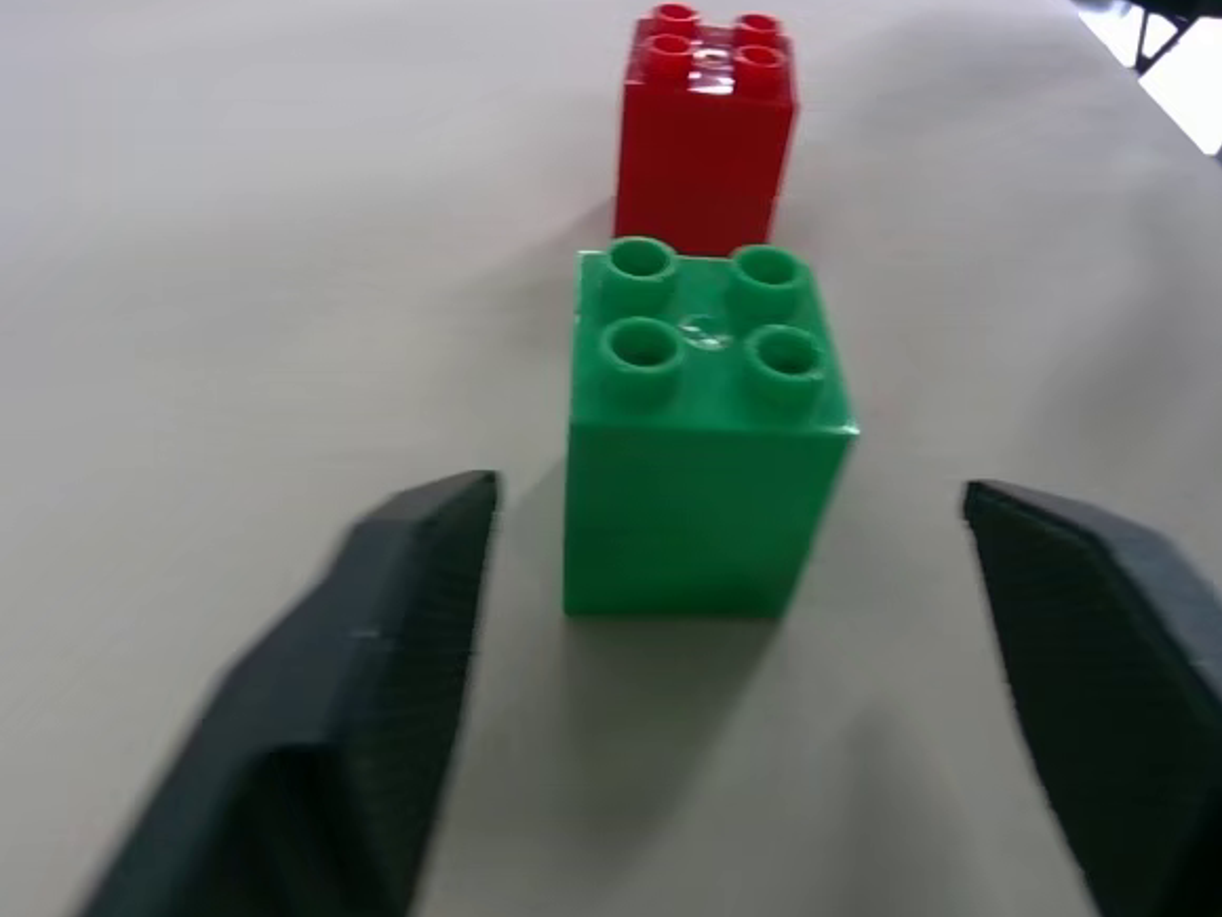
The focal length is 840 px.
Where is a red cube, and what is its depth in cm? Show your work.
Pixel: (706, 127)
Opposite edges: (622, 121), (790, 142)
Size in the image = √((790 - 622)² + (142 - 121)²) = 169 px
True size ≈ 3.2 cm
Distance = focal length · true size / size in the image = 840 · 3.2 / 169 = 15.9 cm
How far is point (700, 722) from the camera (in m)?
0.105
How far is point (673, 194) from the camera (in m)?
0.166
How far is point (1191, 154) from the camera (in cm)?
22.9
